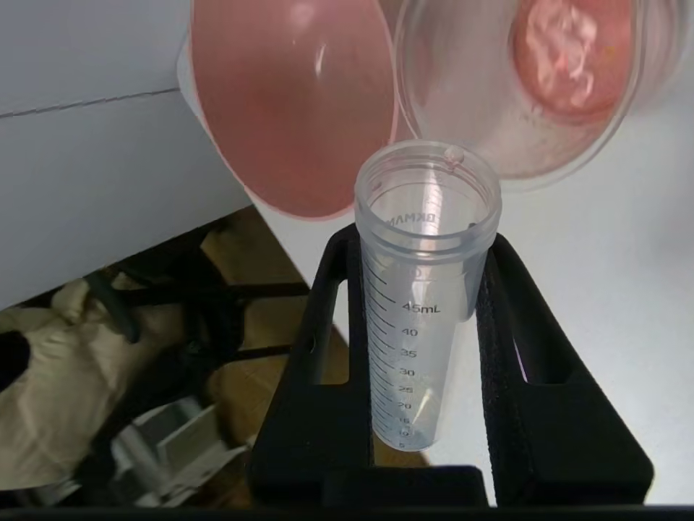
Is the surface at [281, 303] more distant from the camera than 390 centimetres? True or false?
False
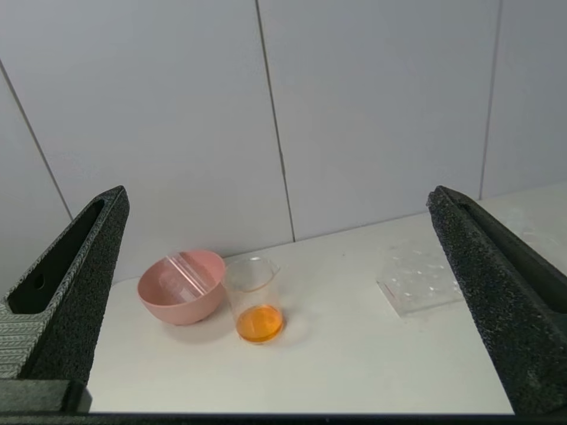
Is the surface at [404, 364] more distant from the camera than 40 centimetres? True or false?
True
